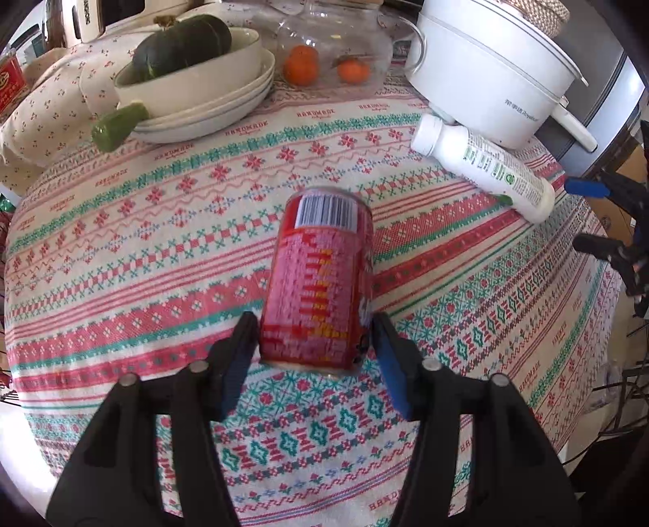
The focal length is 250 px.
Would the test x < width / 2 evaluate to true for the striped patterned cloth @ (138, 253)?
yes
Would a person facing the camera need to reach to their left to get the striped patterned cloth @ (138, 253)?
no
